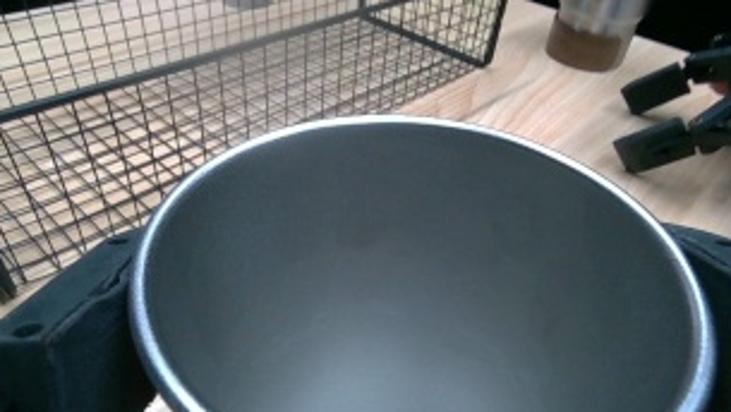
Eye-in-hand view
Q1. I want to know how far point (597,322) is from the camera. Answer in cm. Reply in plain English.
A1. Relative to the camera, point (597,322) sits at a depth of 9.0 centimeters.

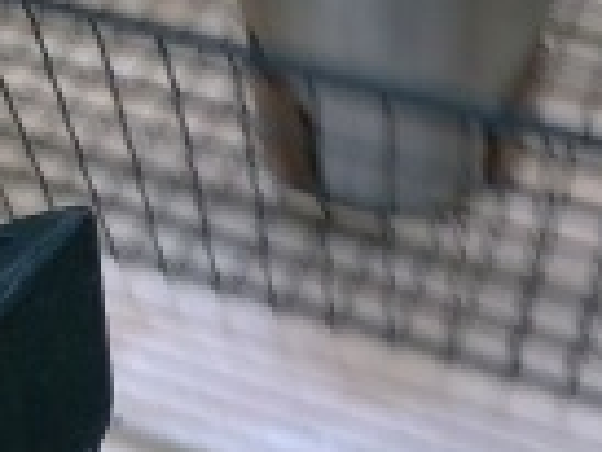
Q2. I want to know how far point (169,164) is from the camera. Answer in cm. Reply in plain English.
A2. Relative to the camera, point (169,164) sits at a depth of 24.5 centimeters.

